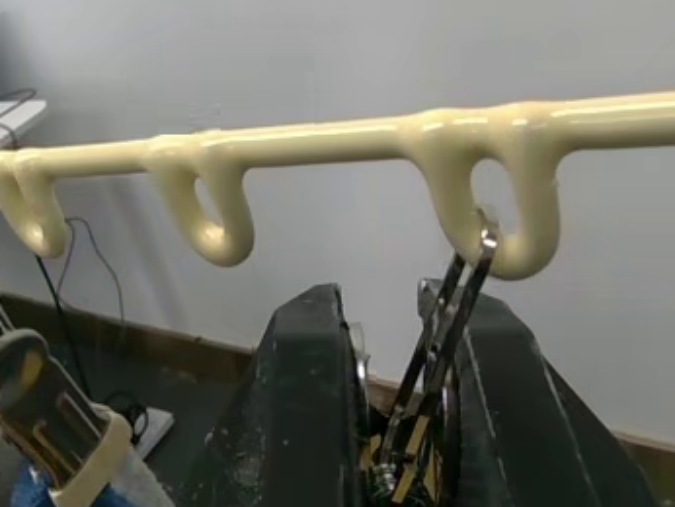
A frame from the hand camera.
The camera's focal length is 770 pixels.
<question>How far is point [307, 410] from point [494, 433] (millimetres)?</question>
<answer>17</answer>
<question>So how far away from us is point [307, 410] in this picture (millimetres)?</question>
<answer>69</answer>
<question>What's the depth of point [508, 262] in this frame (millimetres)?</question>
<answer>77</answer>
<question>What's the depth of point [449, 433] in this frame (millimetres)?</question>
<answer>77</answer>
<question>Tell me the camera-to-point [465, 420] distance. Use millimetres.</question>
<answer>73</answer>
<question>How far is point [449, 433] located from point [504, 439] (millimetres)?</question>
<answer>11</answer>
